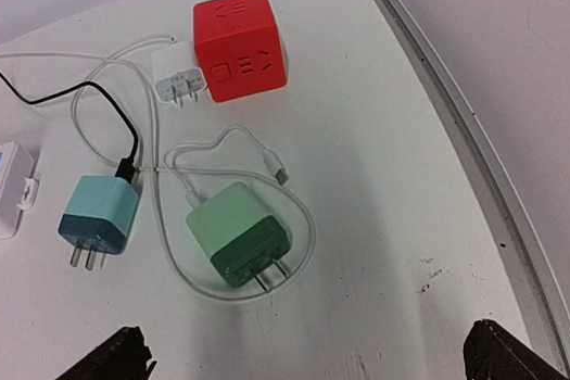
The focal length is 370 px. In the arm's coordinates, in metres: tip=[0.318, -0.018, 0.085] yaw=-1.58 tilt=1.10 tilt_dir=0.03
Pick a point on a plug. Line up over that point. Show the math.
Plug: at (102, 206)
Spot straight below the gripper: (321, 375)
Error right in the picture ≈ -0.133 m
Error up in the picture ≈ 0.091 m
Picture right, in the arm's axes = (cos(yaw), sin(yaw)) = (cos(-1.58), sin(-1.58)) = (-0.009, -1.000)
Picture up, in the arm's axes = (-sin(yaw), cos(yaw)) = (1.000, -0.009)
Move = error right · picture right + error up · picture up = -0.133 · (-0.009, -1.000) + 0.091 · (1.000, -0.009) = (0.092, 0.132) m
Target = tip + move = (0.318, -0.018) + (0.092, 0.132) = (0.410, 0.114) m
Length of the move = √(0.092² + 0.132²) = 0.161 m
Lined up to begin with (within 0.02 m)? 0.161 ≥ 0.02, so no
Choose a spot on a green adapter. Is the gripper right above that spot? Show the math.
Green adapter: at (235, 227)
Spot straight below the gripper: (321, 375)
Error right in the picture ≈ -0.041 m
Error up in the picture ≈ 0.073 m
Picture right, in the arm's axes = (cos(yaw), sin(yaw)) = (cos(-1.58), sin(-1.58)) = (-0.009, -1.000)
Picture up, in the arm's axes = (-sin(yaw), cos(yaw)) = (1.000, -0.009)
Move = error right · picture right + error up · picture up = -0.041 · (-0.009, -1.000) + 0.073 · (1.000, -0.009) = (0.073, 0.040) m
Target = tip + move = (0.318, -0.018) + (0.073, 0.040) = (0.391, 0.022) m
Length of the move = √(0.073² + 0.040²) = 0.083 m
Lined up (within 0.02 m)? 0.083 ≥ 0.02, so no
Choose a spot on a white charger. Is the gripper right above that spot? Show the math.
White charger: at (3, 189)
Spot straight below the gripper: (321, 375)
Error right in the picture ≈ -0.235 m
Error up in the picture ≈ 0.103 m
Picture right, in the arm's axes = (cos(yaw), sin(yaw)) = (cos(-1.58), sin(-1.58)) = (-0.009, -1.000)
Picture up, in the arm's axes = (-sin(yaw), cos(yaw)) = (1.000, -0.009)
Move = error right · picture right + error up · picture up = -0.235 · (-0.009, -1.000) + 0.103 · (1.000, -0.009) = (0.105, 0.234) m
Target = tip + move = (0.318, -0.018) + (0.105, 0.234) = (0.423, 0.216) m
Length of the move = √(0.105² + 0.234²) = 0.256 m
Lined up (within 0.02 m)? 0.256 ≥ 0.02, so no
